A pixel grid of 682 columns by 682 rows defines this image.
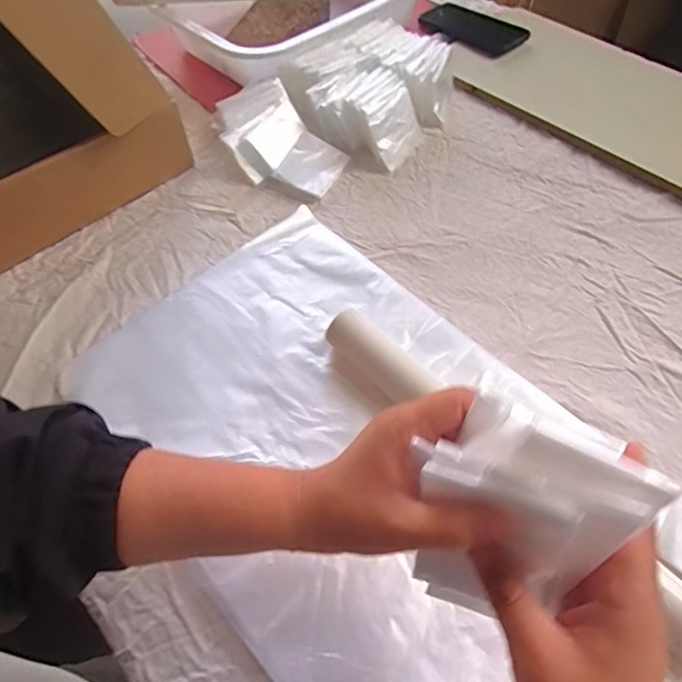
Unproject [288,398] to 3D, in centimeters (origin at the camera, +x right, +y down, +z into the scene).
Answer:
(-4.6, 5.0, 44.0)

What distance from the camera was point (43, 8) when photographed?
0.386 meters

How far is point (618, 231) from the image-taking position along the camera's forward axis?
0.560 meters

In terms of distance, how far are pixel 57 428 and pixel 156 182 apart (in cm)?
39.8

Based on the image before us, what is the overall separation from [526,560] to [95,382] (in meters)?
0.375

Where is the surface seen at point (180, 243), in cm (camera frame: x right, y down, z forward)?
(-17.5, -10.6, 54.6)

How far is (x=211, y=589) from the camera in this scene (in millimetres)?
358

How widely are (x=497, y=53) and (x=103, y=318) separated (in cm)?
64.8

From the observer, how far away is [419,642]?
343 millimetres

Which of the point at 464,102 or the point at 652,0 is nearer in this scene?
the point at 464,102

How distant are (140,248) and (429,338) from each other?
1.056 ft

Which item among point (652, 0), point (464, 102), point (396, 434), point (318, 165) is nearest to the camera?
point (396, 434)

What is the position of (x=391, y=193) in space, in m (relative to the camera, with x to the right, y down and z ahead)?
(0.060, -0.174, 0.590)

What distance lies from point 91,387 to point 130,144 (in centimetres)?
26.7

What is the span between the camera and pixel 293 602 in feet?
1.162

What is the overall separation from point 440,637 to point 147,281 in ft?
1.365

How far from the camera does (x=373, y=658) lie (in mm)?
337

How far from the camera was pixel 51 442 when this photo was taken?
264mm

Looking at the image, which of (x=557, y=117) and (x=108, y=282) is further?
(x=557, y=117)

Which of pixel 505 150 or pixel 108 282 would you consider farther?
pixel 505 150

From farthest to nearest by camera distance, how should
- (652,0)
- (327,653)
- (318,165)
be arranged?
(652,0) > (318,165) > (327,653)

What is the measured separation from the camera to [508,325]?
491 millimetres

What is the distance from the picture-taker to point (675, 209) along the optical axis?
57.6cm
